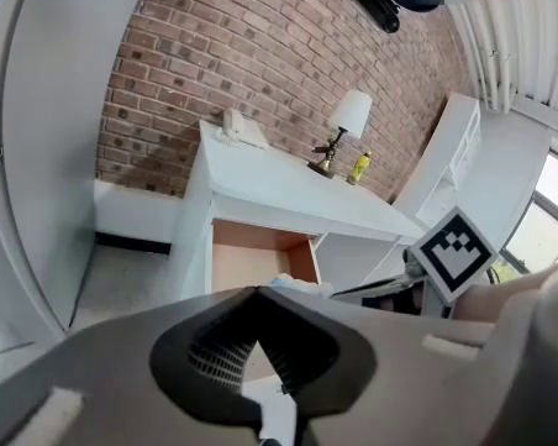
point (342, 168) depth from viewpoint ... 120 cm
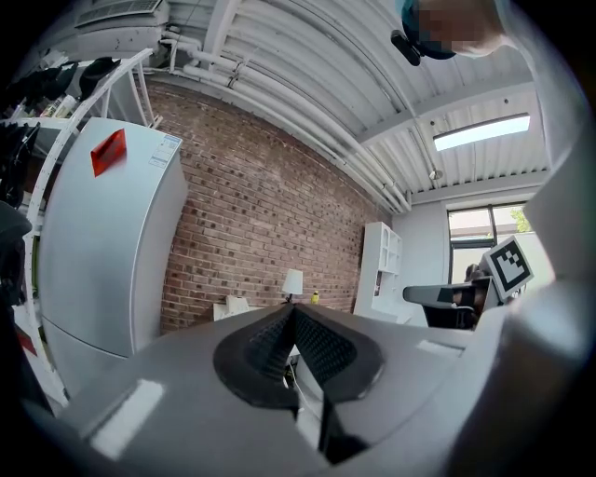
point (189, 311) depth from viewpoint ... 82 cm
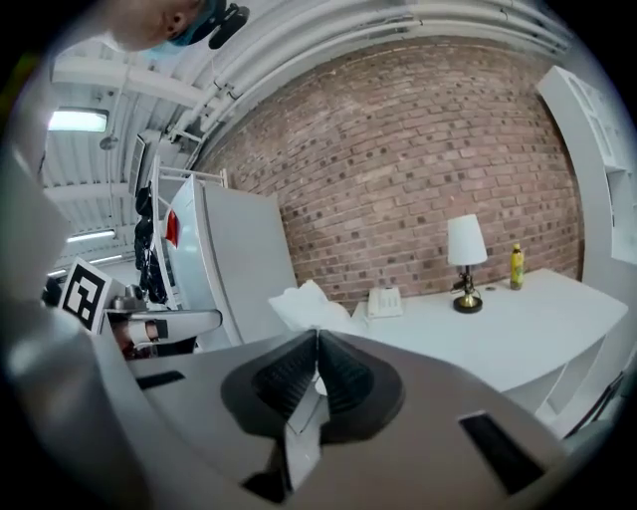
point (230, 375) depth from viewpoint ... 5 cm
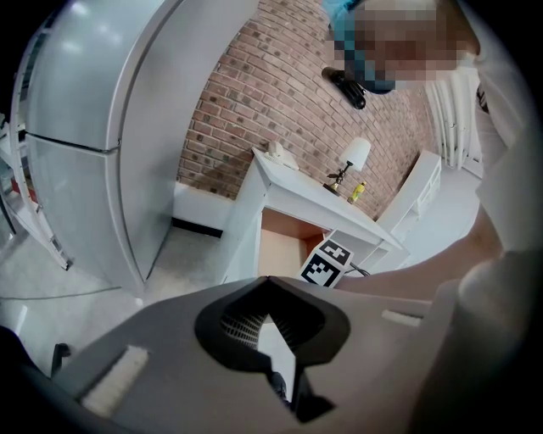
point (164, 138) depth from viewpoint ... 36 cm
